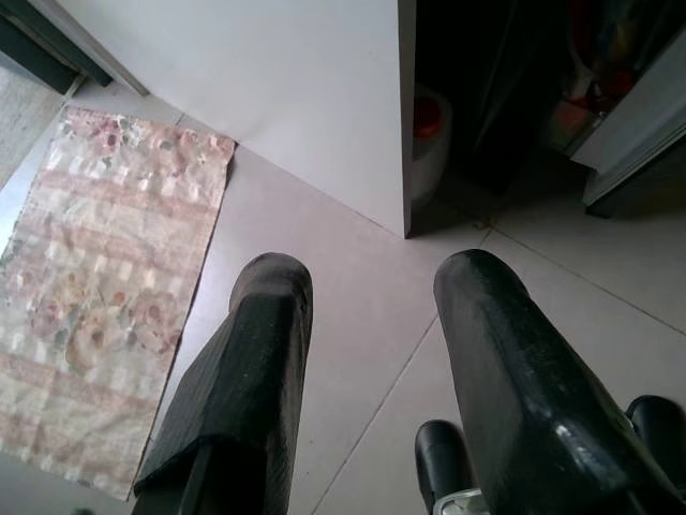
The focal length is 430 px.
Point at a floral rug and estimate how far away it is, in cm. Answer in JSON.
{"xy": [97, 290], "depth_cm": 75.9}
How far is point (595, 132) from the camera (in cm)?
59.9
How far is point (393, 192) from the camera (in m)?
0.496
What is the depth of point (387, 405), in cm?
65.6
